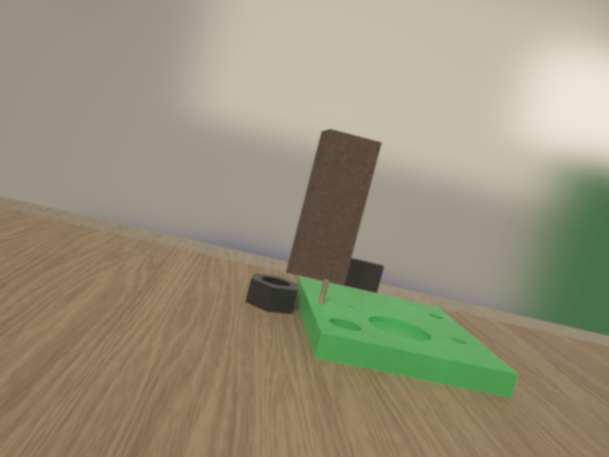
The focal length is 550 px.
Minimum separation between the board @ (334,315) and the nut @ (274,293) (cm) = 0.4 cm
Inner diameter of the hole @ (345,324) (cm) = 2.3 cm
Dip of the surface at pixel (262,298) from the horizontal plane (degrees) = 90 deg
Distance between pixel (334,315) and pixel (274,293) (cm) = 5.5 cm
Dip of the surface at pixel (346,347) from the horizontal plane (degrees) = 90 deg
